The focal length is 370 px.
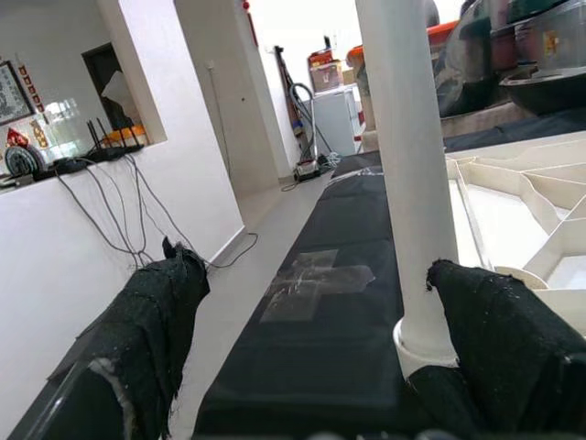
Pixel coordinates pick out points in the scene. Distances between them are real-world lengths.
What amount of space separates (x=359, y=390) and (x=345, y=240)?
0.249m

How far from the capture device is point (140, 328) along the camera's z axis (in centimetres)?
6.7

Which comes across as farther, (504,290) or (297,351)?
(297,351)

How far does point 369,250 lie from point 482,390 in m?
0.355

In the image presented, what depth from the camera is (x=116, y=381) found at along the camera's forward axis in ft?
0.200

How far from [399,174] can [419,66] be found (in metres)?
0.053

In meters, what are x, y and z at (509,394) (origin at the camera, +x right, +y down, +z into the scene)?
(0.041, 0.033, 0.072)

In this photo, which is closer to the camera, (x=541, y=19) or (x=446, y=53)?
(x=541, y=19)

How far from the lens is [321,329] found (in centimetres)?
31.5

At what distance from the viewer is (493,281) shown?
8.0 cm

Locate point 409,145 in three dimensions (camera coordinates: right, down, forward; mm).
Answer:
(57, -39, 188)

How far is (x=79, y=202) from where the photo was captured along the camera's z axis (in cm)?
136.0

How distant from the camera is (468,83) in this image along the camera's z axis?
44.99 inches

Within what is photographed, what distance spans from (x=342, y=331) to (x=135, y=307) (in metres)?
0.258

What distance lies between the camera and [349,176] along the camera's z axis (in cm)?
75.8

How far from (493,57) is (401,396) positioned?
1.236 meters

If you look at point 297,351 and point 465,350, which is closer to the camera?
point 465,350

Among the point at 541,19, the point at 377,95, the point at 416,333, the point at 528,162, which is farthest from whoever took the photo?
the point at 541,19

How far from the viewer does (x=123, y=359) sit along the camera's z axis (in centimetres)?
6.2

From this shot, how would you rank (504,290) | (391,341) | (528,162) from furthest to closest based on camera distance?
(528,162) > (391,341) > (504,290)

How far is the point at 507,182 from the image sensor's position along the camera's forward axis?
49.1 cm

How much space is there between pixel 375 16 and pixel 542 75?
3.123 feet

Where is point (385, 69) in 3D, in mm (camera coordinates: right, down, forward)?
(42, -74, 180)
